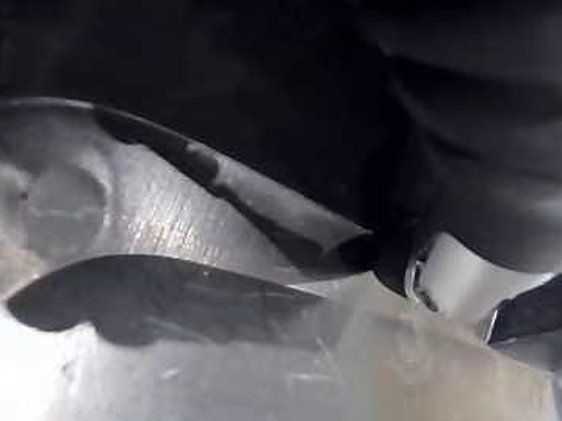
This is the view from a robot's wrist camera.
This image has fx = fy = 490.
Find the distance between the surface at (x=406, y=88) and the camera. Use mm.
76 mm.
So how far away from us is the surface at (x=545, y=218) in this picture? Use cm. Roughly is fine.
7 cm.
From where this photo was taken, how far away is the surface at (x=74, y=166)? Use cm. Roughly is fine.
9 cm.
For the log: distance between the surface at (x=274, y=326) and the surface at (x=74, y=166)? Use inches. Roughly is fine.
2 in.
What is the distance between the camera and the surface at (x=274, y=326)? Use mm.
106 mm.
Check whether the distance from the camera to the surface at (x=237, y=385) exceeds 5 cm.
Yes.
